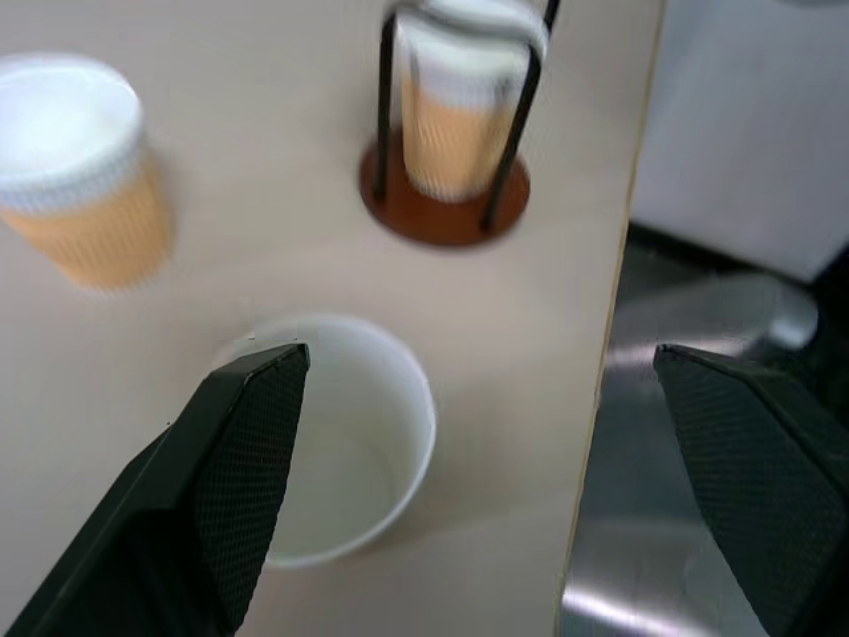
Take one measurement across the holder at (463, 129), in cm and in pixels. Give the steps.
Actual size ≈ 7.1 cm
Edges: (378, 116), (519, 139)
Apparent size = √((519 − 378)² + (139 − 116)²) = 143 px
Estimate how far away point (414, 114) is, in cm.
26.8
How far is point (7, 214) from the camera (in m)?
0.20
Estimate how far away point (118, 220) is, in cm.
22.5
